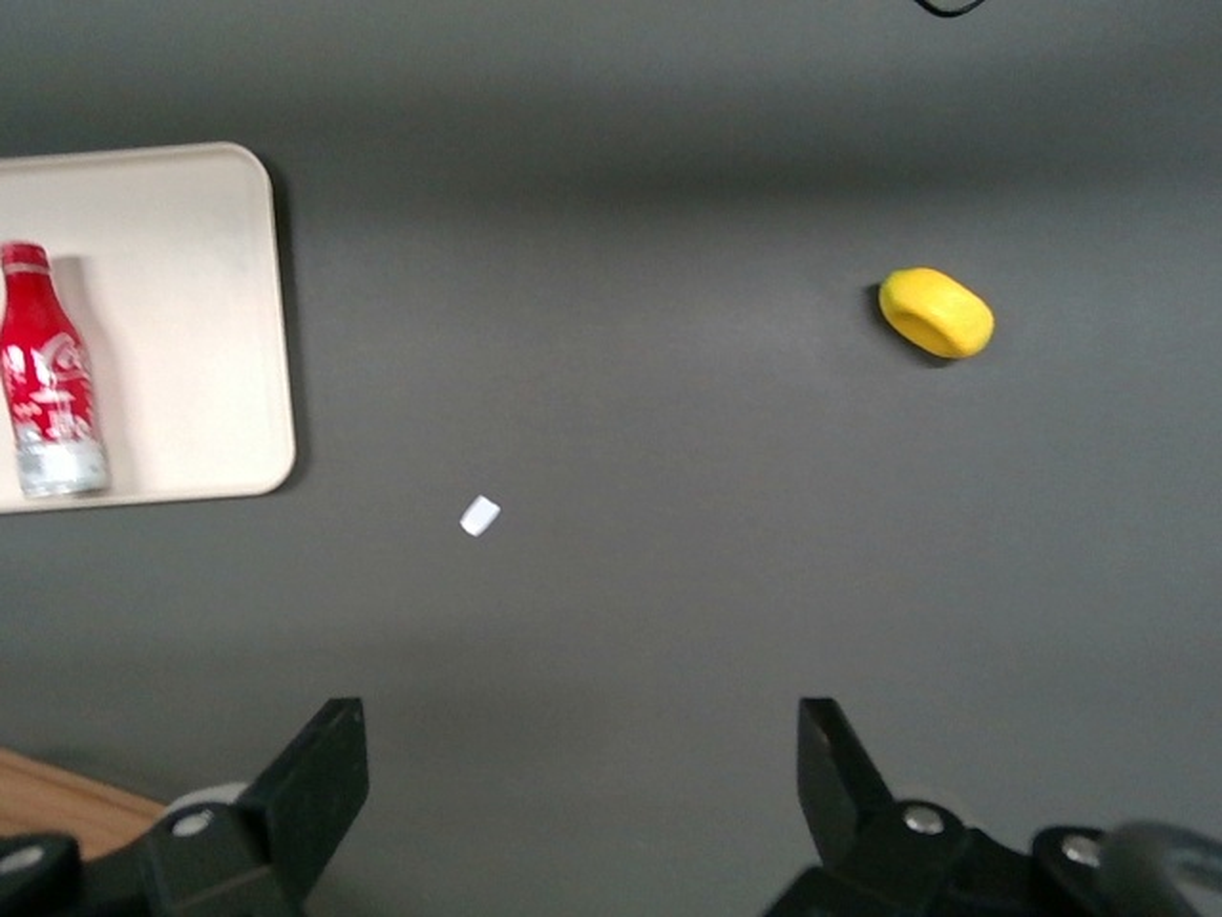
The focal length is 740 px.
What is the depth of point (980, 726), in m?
0.574
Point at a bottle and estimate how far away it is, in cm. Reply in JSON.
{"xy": [44, 362], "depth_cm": 53.4}
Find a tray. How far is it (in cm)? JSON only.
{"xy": [159, 237], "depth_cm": 57.4}
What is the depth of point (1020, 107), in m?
0.561
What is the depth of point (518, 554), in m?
0.579
